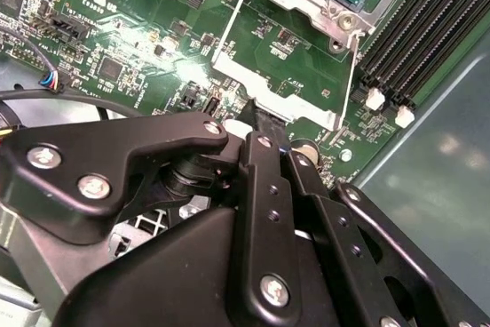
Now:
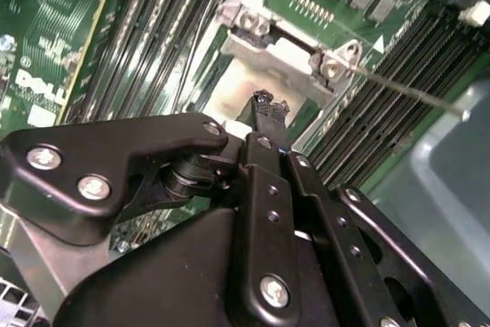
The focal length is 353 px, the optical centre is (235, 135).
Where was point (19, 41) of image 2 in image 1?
out of view
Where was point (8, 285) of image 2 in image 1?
hidden
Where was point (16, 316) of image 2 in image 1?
hidden
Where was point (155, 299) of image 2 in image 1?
on the gripper
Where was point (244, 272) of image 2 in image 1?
on the gripper
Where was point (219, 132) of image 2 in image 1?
on the gripper
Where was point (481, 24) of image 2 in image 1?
out of view
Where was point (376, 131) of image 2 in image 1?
out of view
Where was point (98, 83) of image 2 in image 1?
out of view
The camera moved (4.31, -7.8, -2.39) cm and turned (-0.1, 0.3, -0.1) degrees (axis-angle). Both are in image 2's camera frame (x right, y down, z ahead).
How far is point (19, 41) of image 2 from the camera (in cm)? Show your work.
Same point in image 1: out of view, so can't triangulate
Depth ≈ 17.2 cm
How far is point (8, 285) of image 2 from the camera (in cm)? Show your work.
Same point in image 1: hidden, so can't triangulate
Depth ≈ 24.6 cm
